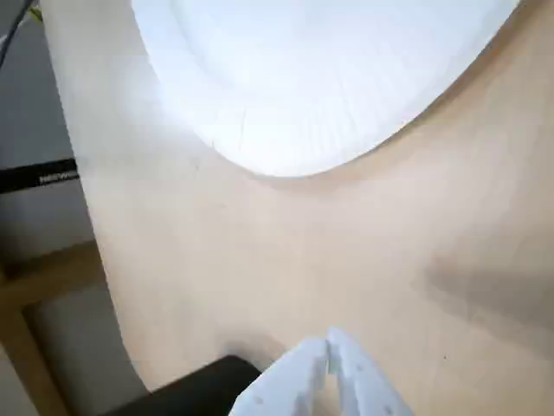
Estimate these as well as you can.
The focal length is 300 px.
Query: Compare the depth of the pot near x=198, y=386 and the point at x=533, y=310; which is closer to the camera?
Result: The point at x=533, y=310
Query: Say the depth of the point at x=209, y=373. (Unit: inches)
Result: 7.6 in
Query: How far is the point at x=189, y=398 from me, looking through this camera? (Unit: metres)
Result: 0.171 m
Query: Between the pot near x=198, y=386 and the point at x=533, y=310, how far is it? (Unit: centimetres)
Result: 16.4 cm
